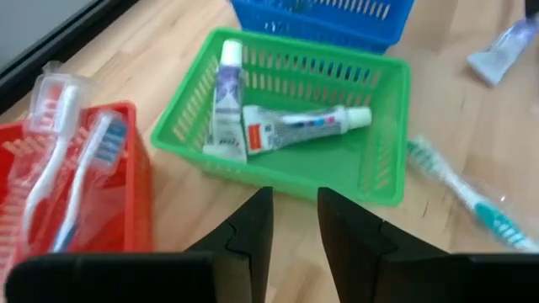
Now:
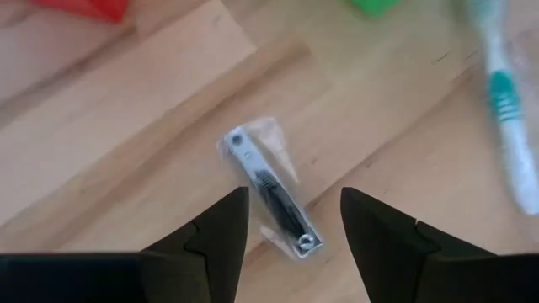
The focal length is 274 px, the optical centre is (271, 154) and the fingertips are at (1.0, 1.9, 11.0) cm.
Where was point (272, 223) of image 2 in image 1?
out of view
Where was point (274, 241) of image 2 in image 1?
out of view
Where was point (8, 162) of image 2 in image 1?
out of view
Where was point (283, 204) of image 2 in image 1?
out of view
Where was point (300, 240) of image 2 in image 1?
out of view
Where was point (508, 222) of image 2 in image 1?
out of view
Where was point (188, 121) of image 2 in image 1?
out of view
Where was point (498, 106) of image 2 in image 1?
[499, 231]
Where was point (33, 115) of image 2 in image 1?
out of view
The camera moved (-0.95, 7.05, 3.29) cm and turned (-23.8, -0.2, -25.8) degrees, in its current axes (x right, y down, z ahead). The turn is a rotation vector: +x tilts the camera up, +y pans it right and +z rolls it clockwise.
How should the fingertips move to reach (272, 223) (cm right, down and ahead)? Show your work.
Same point in image 1: out of view, so can't triangulate
Depth by eye ≈ 16.2 cm
Right of the camera = (x - centre x) · depth / focal length = (272 - 271) · 16.2 / 274 = 0.1 cm
Down from the camera = (y - centre y) · depth / focal length = (223 - 154) · 16.2 / 274 = 4.1 cm
Offset = (right, down, depth) - fingertips = (0.1, 4.1, 16.2) - (1.0, 1.9, 11.0) = (-0.9, 2.2, 5.2) cm
Would closing now pinch that exact spot? no
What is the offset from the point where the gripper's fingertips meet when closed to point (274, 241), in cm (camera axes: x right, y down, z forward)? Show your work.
Same point in image 1: out of view, so can't triangulate
Depth by eye ≈ 16.2 cm
Right of the camera = (x - centre x) · depth / focal length = (274 - 271) · 16.2 / 274 = 0.2 cm
Down from the camera = (y - centre y) · depth / focal length = (241 - 154) · 16.2 / 274 = 5.1 cm
Offset = (right, down, depth) - fingertips = (0.2, 5.1, 16.2) - (1.0, 1.9, 11.0) = (-0.8, 3.2, 5.2) cm
Would closing now pinch that exact spot? no
